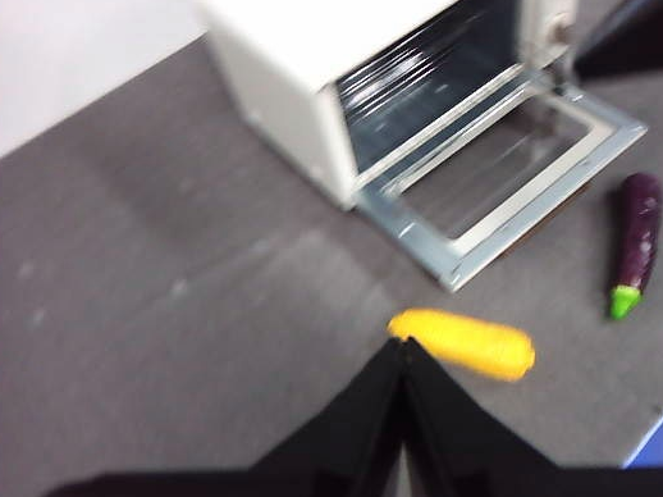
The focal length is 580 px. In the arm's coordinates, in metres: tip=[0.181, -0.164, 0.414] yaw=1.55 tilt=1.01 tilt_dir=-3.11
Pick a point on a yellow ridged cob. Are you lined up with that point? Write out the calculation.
Yellow ridged cob: at (465, 343)
Spot straight below the gripper: below the image
Error right in the image ≈ 0.023 m
Error up in the image ≈ 0.190 m
Image right, in the arm's axes = (cos(yaw), sin(yaw)) = (cos(1.55), sin(1.55)) = (0.021, 1.000)
Image up, in the arm's axes = (-sin(yaw), cos(yaw)) = (-1.000, 0.021)
Move = error right · image right + error up · image up = 0.023 · (0.021, 1.000) + 0.190 · (-1.000, 0.021) = (-0.190, 0.027) m
Goal = tip + move = (0.181, -0.164) + (-0.190, 0.027) = (-0.009, -0.137) m
Length of the move = √((-0.190)² + 0.027²) = 0.192 m
Lined up (within 0.02 m)? 0.192 ≥ 0.02, so no
